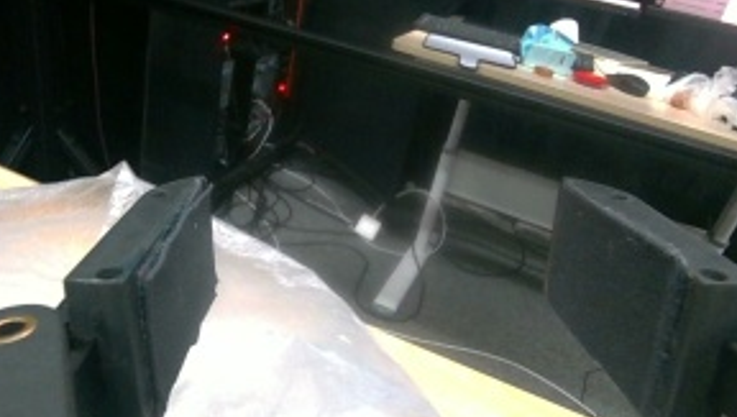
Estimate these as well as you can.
Query: From where this photo was taken, how far away is pixel (226,195)? In metres, please. Roughly is fine. Reply in plain English.
Result: The camera depth at pixel (226,195) is 1.8 metres.
Query: Give me the difference in range between pixel (528,231) and the desk at (615,95), the first being farther. In metres, please. Roughly is fine. Reply in plain English.
Result: From the camera, pixel (528,231) is more distant than the desk at (615,95) by 0.9 metres.
Query: Between pixel (275,11) and pixel (277,42), what's closest to the camera? Reply in plain English.
Result: The nearer to the camera, of pixel (275,11) and pixel (277,42), is pixel (277,42).
Query: Taking pixel (142,108) as the reference, how far behind it is pixel (479,198) in depth? In metres, please. Roughly is fine. Reply in plain English.
Result: The offset in depth of pixel (479,198) relative to pixel (142,108) is 0.3 metres.
Query: Is pixel (628,24) less than 2.5 metres out from the lens?
Result: yes
